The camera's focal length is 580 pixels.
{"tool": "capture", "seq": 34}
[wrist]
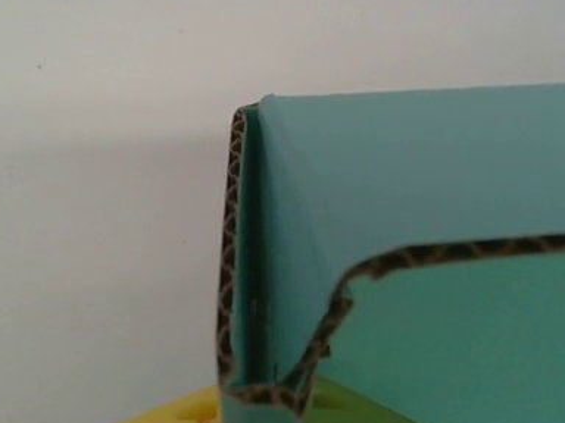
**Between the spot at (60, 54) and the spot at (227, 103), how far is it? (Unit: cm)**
9.2 centimeters

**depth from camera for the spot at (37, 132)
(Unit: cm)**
26.2 centimeters

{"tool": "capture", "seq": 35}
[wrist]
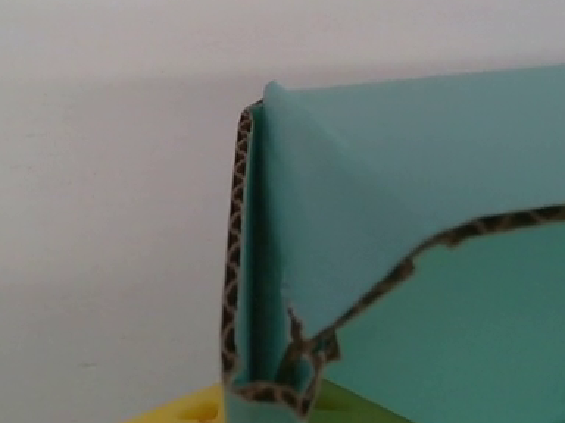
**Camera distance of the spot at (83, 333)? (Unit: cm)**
14.1 centimeters

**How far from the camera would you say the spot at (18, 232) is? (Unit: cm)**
14.9 centimeters

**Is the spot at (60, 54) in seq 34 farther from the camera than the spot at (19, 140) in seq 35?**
yes

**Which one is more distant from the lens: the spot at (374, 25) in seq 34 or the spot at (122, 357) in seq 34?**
the spot at (374, 25) in seq 34

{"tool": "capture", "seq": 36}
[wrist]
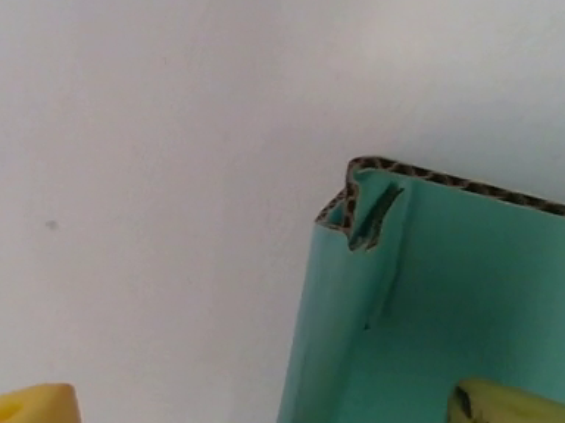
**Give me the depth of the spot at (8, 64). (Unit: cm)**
15.3 centimeters

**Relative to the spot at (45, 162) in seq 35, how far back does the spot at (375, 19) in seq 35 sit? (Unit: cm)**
5.3 centimeters

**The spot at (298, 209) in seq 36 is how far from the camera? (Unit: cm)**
12.5 centimeters

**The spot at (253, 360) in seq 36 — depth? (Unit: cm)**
13.9 centimeters

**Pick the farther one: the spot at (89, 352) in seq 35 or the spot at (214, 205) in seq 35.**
the spot at (214, 205) in seq 35

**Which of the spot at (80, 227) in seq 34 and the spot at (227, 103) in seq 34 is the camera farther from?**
the spot at (227, 103) in seq 34

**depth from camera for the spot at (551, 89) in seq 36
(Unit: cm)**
9.9 centimeters

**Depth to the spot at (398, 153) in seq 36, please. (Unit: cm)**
11.3 centimeters

